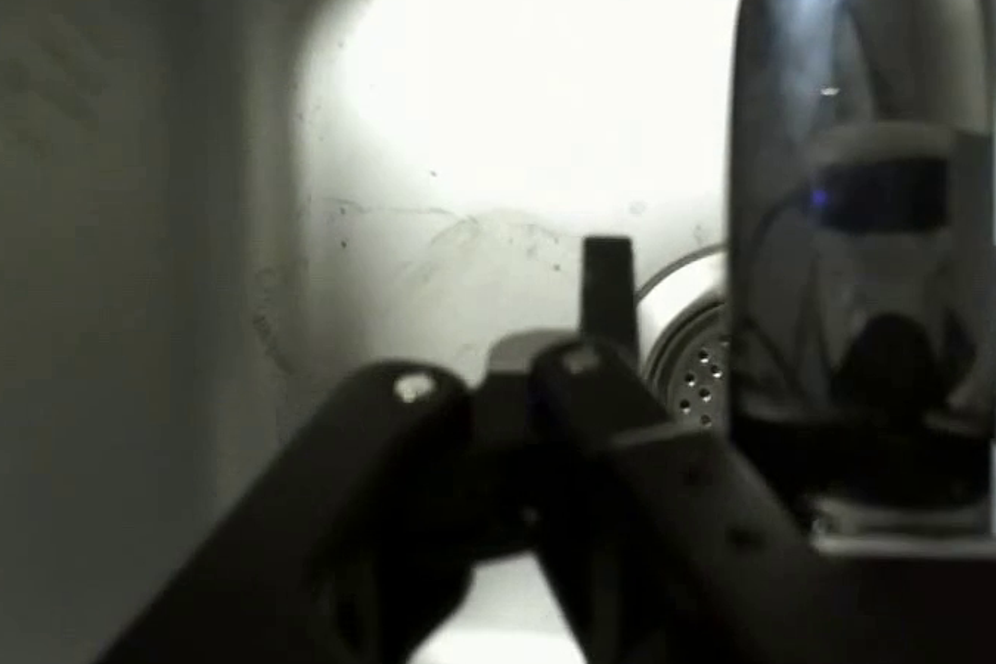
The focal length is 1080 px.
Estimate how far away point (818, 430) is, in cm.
14.1
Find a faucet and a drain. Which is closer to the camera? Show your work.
Faucet: at (862, 101), depth ≈ 14.4 cm
Drain: at (679, 303), depth ≈ 38.4 cm
Comparison: 14.4 < 38.4
Closer: faucet
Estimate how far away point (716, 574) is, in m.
0.084
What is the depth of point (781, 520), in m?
0.091
